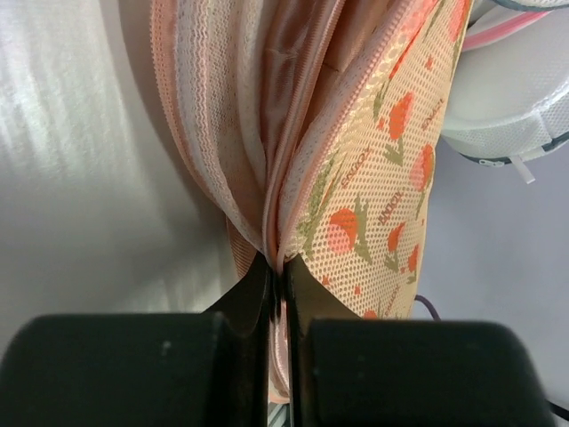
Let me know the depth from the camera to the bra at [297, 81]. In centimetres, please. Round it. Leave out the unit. 12
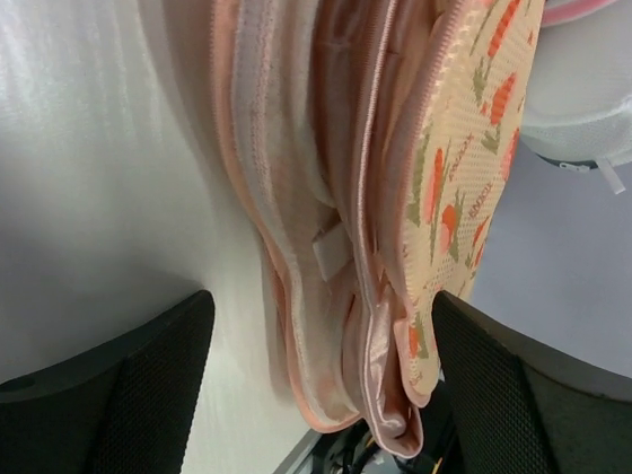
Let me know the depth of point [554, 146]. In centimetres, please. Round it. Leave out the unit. 43
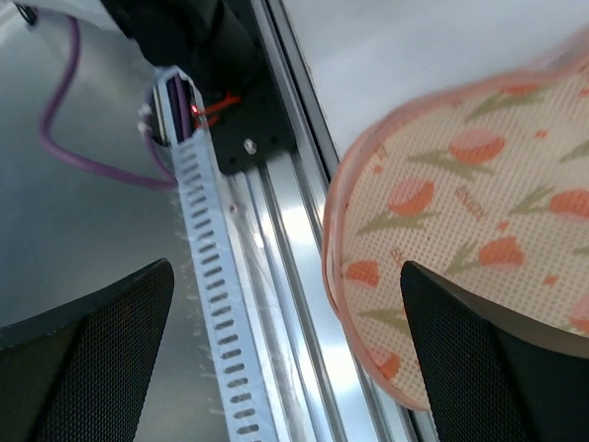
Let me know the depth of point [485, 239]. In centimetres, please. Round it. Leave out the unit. 22
